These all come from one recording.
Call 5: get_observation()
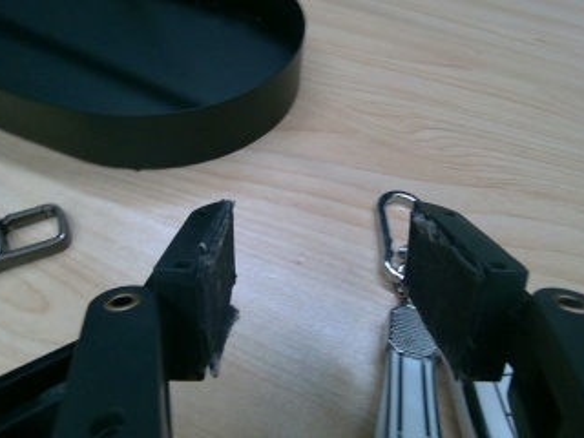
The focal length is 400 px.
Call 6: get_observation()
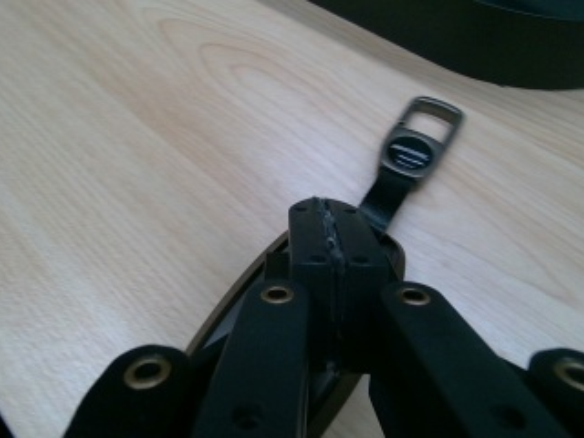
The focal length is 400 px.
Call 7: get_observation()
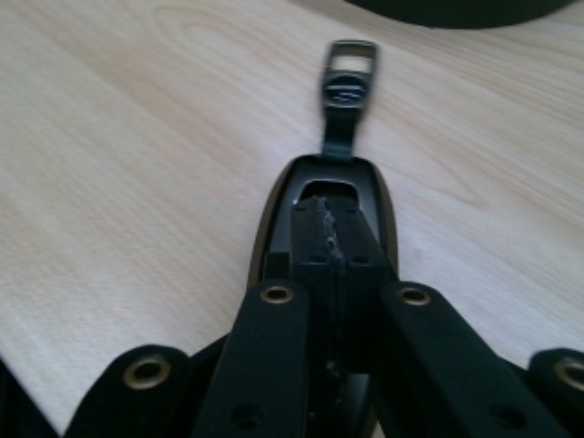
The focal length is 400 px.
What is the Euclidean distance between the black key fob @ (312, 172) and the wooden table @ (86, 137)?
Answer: 97 mm.
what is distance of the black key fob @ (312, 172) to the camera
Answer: 121 mm.
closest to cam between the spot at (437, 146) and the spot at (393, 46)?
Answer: The spot at (437, 146).
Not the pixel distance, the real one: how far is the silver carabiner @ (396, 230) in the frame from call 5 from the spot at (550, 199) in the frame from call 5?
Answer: 77 mm.
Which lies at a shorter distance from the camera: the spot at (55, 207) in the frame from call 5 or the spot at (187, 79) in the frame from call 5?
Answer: The spot at (55, 207) in the frame from call 5.
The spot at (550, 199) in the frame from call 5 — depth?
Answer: 180 mm.
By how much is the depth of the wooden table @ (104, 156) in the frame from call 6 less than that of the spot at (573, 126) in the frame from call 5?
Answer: 63 mm.
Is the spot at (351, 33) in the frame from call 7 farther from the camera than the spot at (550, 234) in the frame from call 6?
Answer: Yep.
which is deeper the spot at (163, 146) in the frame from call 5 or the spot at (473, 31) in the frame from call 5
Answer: The spot at (473, 31) in the frame from call 5.
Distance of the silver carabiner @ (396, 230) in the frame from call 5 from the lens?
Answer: 165 mm.
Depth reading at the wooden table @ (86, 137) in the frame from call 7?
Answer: 157 mm.
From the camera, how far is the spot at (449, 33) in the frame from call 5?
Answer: 267 mm.
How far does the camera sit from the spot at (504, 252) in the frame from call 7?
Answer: 123 mm.
